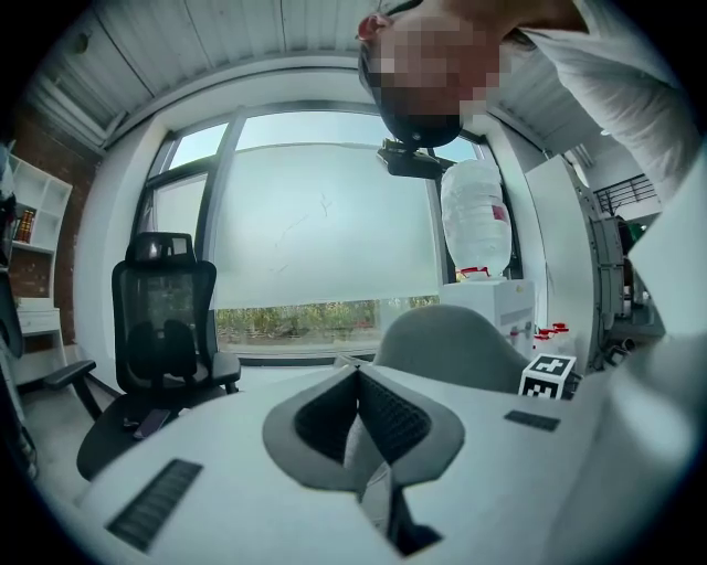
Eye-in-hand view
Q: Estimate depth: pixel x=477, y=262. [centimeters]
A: Roughly 50.3 cm.
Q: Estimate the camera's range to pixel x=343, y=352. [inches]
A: Depth: 40.8 in.
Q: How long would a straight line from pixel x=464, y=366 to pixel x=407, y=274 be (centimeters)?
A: That's roughly 85.2 cm.
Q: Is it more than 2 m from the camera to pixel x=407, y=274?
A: No.
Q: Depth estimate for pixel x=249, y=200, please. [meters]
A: 0.980 m from the camera.
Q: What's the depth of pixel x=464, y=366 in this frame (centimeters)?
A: 28.2 cm from the camera.
